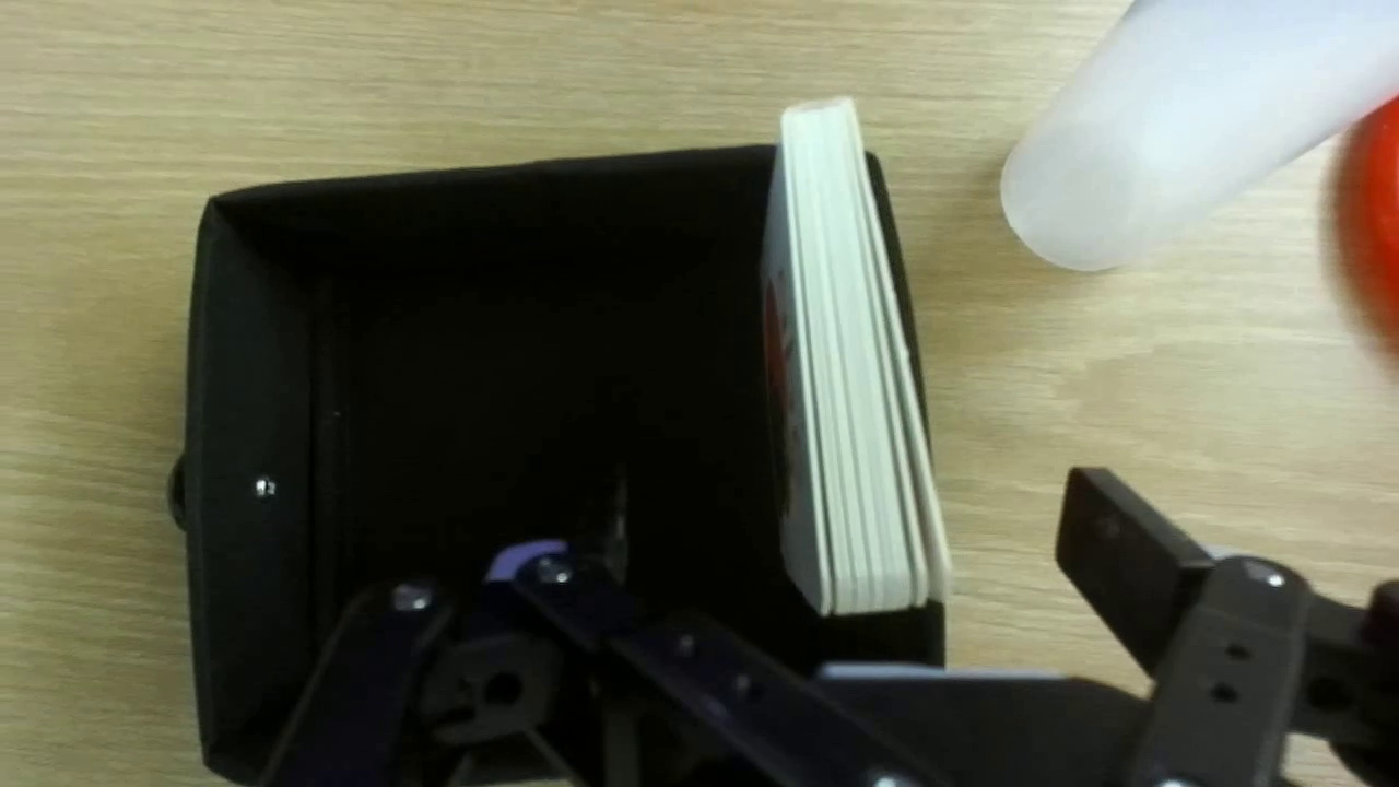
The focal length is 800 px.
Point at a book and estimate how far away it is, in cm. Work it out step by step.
Position in the image: (867, 559)
Opposite edges: (783, 115), (877, 612)
Size in the image = √((877 − 783)² + (612 − 115)²) = 506 px
Actual size ≈ 9.1 cm
Depth = focal length × actual size / size in the image = 800 × 9.1 / 506 = 14.4 cm
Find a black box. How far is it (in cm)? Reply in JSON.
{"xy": [478, 329], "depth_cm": 25.3}
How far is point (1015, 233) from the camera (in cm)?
25.8
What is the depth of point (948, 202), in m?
0.261
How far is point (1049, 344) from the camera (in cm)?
25.6
